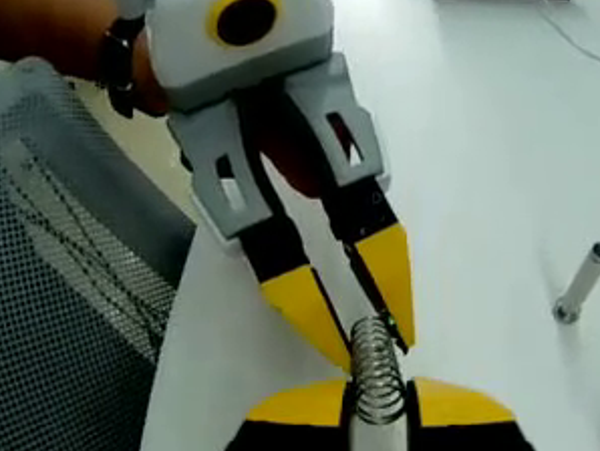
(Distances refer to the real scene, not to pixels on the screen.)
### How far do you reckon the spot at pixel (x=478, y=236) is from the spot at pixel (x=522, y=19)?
39.2 cm

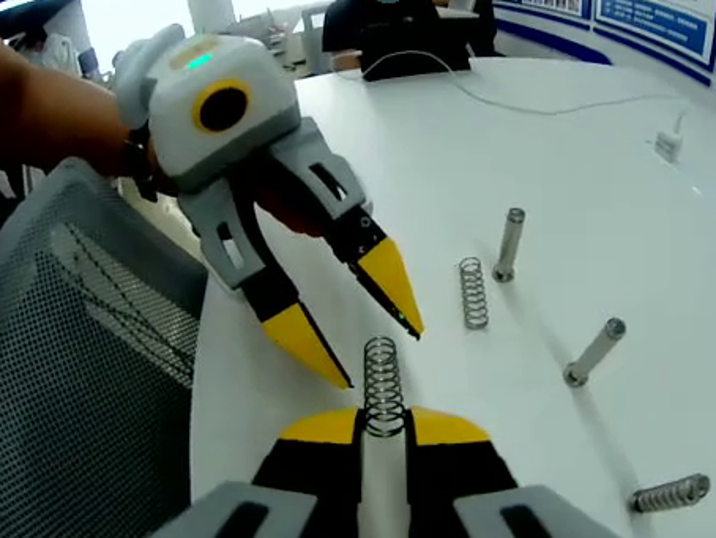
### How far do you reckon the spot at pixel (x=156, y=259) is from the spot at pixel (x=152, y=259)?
0.4 cm

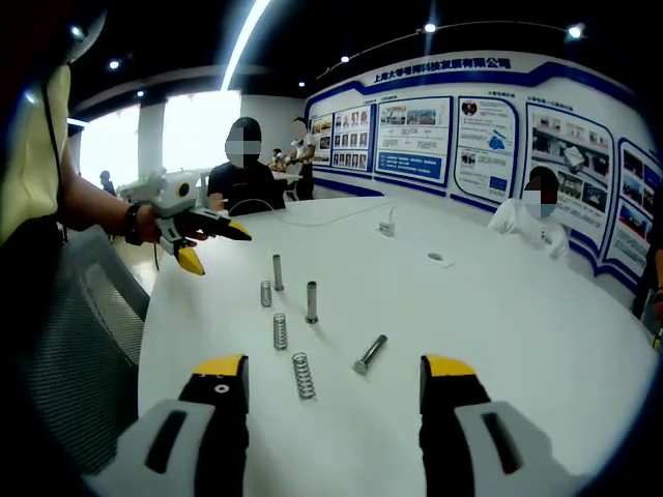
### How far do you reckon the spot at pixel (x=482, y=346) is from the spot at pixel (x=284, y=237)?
49.6 cm

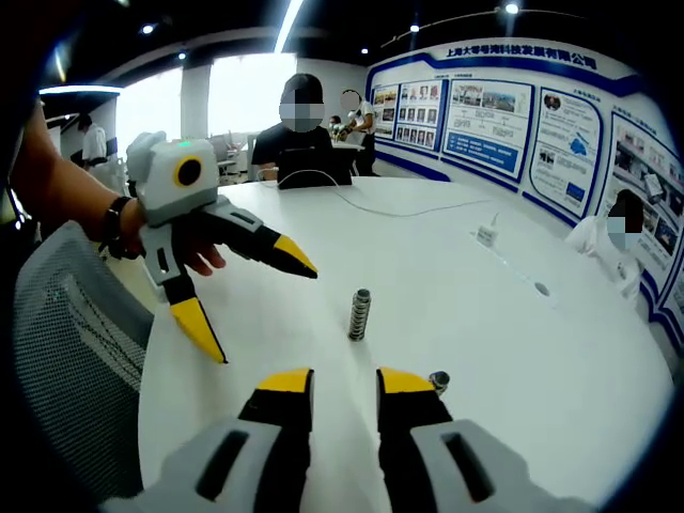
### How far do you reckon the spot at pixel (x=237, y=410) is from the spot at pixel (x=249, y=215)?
17.6 cm

